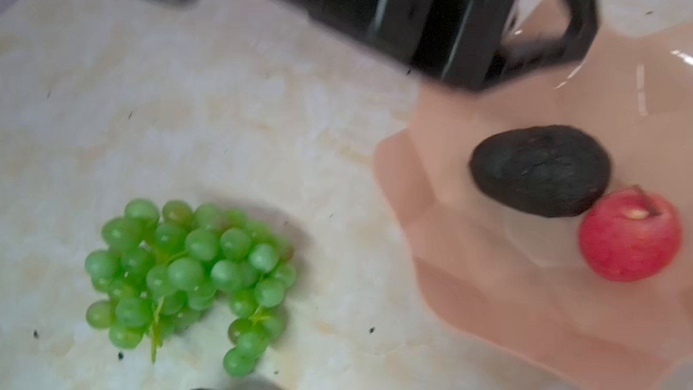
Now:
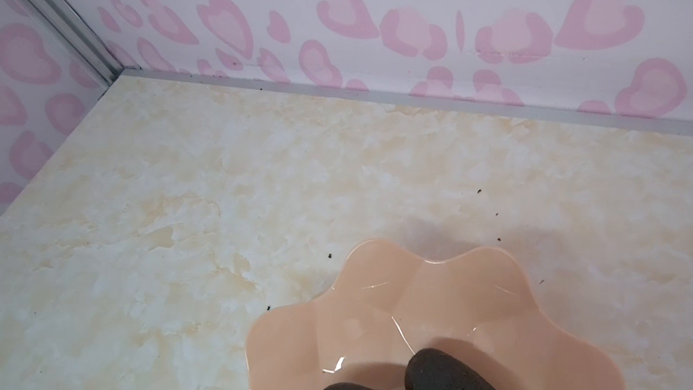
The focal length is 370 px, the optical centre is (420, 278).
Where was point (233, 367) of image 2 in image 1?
[366, 116]
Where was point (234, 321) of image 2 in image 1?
[369, 77]
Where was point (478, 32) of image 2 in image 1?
out of view
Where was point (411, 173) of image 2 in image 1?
out of view
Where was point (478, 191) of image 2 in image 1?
[647, 13]
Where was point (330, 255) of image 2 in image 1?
hidden
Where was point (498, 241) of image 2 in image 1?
hidden
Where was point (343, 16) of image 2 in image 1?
out of view
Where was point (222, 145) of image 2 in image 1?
out of view
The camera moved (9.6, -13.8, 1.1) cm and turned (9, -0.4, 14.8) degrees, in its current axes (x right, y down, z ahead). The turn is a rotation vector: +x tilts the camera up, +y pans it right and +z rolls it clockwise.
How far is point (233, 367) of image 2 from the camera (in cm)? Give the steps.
In image 1: (366, 116)
Lens distortion: small, but non-square pixels can throw off triangulation
Estimated depth ≈ 32.7 cm
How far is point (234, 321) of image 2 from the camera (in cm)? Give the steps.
In image 1: (369, 77)
Lens distortion: small, but non-square pixels can throw off triangulation
Estimated depth ≈ 34.6 cm
